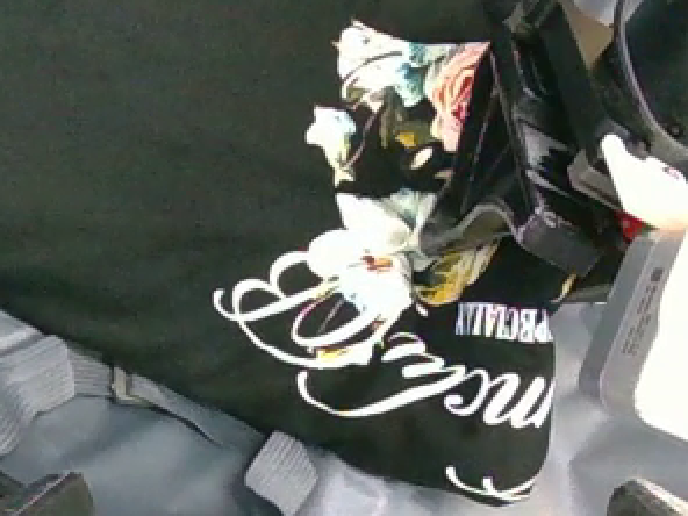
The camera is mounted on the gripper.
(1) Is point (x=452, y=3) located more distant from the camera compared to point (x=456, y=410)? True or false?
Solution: true
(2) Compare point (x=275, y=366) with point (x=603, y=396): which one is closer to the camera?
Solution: The closer one is point (x=603, y=396).
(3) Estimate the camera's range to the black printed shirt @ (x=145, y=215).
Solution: Maybe 31.5 centimetres.
